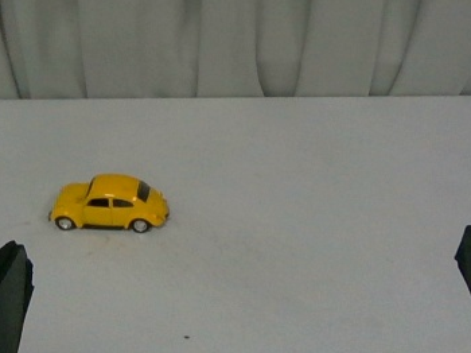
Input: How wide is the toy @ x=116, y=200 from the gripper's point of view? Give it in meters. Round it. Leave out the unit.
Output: 0.05
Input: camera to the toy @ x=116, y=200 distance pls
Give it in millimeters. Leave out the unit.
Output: 466
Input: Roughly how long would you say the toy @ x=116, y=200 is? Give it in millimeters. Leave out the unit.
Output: 101
